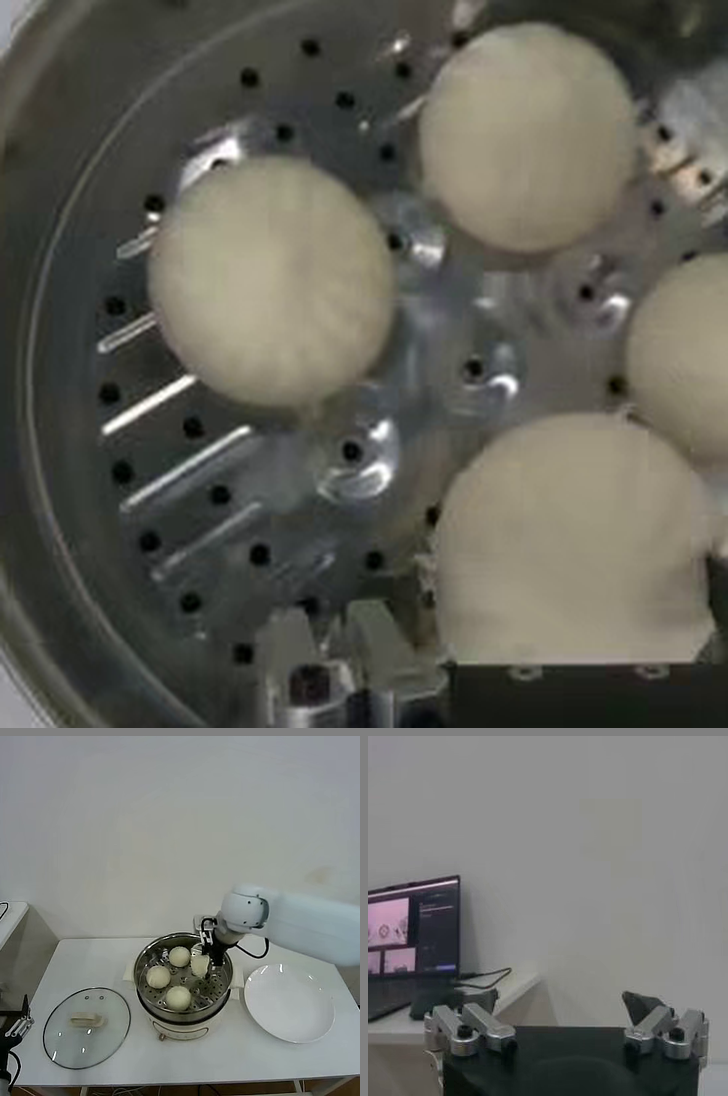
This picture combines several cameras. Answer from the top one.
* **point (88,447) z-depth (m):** 0.291
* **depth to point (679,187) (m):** 0.315
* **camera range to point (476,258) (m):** 0.311
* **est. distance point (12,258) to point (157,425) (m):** 0.065
